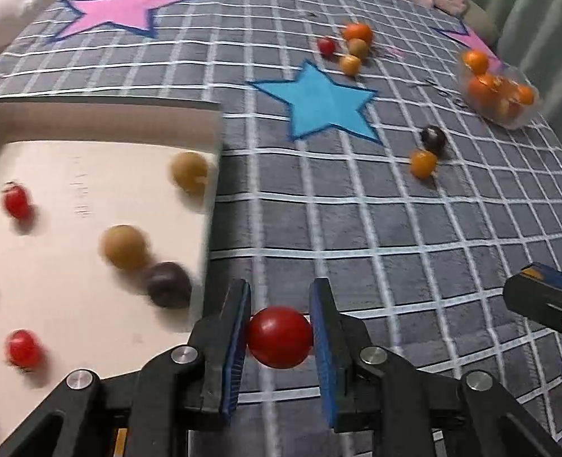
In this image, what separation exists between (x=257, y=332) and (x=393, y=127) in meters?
0.257

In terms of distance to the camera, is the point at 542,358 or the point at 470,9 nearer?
the point at 542,358

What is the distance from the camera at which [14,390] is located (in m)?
0.134

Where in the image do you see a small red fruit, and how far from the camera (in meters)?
(280, 337), 0.109 meters

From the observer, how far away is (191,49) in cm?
32.6

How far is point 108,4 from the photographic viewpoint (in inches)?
14.92

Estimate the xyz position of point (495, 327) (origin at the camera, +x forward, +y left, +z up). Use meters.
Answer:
(0.205, -0.151, -0.074)

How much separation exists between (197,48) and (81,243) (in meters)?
0.247

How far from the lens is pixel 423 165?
260 millimetres

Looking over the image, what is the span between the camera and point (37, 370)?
0.145 metres

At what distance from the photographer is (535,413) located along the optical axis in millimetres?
169

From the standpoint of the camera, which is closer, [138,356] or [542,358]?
[138,356]

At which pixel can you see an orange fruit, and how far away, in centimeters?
(423, 163), 26.0 centimeters

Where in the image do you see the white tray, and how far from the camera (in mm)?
(75,209), 202 mm

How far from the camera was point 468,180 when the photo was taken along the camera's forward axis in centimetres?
28.0

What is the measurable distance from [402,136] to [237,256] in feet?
0.635

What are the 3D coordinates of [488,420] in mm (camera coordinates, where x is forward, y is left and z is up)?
(55, -43, -41)

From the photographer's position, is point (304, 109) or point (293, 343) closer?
point (293, 343)

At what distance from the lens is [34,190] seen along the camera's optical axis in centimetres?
20.3

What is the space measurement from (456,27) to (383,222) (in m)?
0.533
